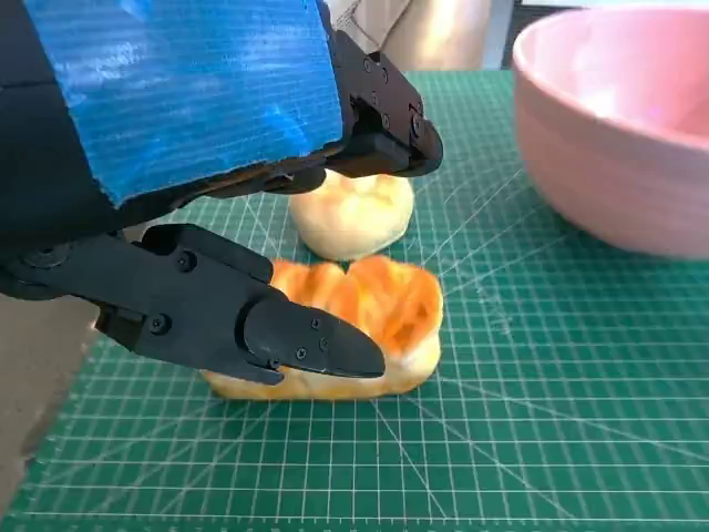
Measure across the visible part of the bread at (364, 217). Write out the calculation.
True span ≈ 7.0 cm
Edge pixels: (292, 213), (409, 221)
Apparent span = √((409 - 292)² + (221 - 213)²) = 117 px
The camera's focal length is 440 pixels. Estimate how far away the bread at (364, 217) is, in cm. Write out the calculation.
Distance = focal length × true span / apparent span = 440 × 7.0 / 117 = 26.3 cm
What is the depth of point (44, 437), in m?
0.187
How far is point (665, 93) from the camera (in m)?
0.293
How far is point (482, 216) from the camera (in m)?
0.290
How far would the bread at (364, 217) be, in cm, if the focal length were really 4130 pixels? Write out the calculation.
Distance = focal length × true span / apparent span = 4130 × 7.0 / 117 = 247.1 cm
